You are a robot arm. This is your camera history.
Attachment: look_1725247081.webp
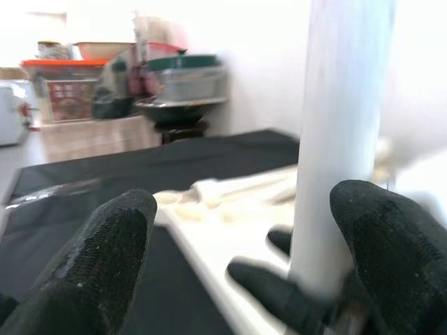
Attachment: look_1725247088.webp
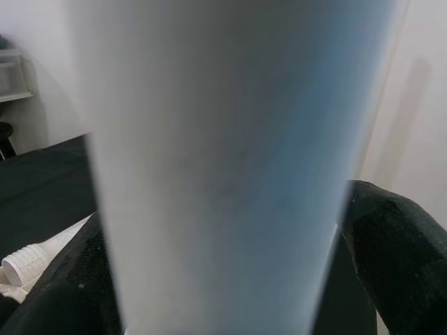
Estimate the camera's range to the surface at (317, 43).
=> about 6.4 centimetres
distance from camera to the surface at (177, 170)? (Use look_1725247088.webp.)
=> about 6.8 centimetres
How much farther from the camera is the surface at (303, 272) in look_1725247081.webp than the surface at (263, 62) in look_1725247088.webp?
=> 8.2 centimetres
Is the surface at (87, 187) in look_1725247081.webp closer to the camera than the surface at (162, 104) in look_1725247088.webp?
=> no
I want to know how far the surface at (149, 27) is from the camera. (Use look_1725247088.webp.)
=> about 6.2 centimetres
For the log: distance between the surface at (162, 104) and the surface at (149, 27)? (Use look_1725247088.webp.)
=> about 1.7 centimetres
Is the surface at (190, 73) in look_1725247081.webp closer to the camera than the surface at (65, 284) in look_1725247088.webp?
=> no
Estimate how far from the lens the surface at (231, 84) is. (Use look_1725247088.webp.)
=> about 6.1 centimetres
